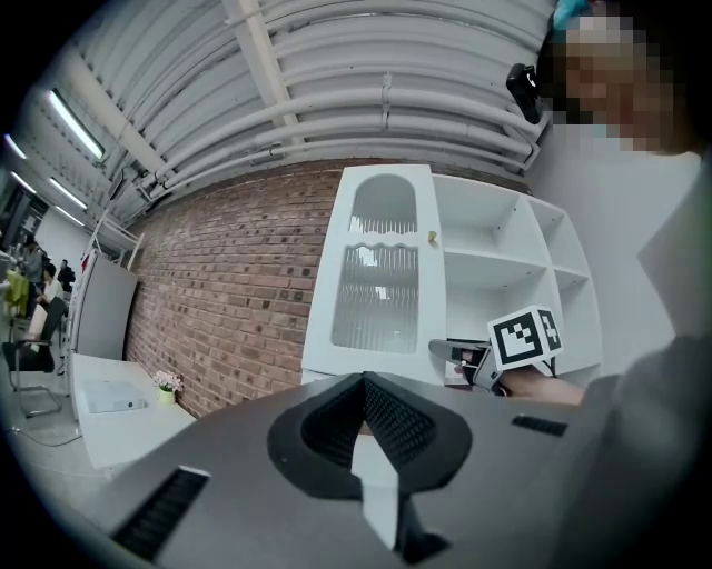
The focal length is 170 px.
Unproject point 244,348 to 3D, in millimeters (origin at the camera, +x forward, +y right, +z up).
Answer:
(662, -526, -294)

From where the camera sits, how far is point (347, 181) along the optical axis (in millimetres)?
497

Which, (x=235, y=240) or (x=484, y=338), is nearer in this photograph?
(x=484, y=338)

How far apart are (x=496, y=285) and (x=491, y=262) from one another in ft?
0.636

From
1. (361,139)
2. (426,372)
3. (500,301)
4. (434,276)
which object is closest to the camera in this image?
(426,372)

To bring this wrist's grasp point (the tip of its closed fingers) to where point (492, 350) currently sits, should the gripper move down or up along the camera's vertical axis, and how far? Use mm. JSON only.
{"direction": "down", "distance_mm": 30}

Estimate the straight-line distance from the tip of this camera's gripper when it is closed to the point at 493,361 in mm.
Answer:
178

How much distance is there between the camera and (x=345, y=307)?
37.5 centimetres

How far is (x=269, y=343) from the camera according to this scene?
66.1cm

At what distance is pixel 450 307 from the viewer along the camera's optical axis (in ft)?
1.848

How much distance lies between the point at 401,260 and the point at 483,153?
1.134m

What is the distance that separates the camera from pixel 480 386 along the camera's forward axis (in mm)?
178

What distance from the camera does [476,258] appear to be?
1.294 feet

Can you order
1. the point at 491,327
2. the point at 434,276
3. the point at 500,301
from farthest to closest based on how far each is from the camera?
1. the point at 500,301
2. the point at 434,276
3. the point at 491,327

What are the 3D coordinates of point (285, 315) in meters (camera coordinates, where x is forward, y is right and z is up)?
(0.696, -0.318, -0.132)

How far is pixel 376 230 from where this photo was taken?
0.425 meters

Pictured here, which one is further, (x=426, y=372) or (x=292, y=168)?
(x=292, y=168)

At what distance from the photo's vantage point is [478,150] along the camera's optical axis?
2.521ft

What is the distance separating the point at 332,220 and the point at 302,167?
952 millimetres

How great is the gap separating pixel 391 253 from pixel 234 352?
821 millimetres

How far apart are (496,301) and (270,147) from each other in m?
1.644

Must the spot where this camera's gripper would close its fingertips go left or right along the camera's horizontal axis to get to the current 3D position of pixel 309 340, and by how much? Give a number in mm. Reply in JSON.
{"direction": "left", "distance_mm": 113}

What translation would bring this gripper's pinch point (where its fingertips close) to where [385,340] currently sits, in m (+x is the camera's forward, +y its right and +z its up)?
(0.230, 0.049, -0.064)

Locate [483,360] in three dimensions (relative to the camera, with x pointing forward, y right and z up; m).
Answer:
(0.182, 0.166, -0.101)

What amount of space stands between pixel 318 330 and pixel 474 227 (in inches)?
30.65

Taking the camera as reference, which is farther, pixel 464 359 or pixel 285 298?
pixel 285 298

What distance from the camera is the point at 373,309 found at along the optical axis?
366mm
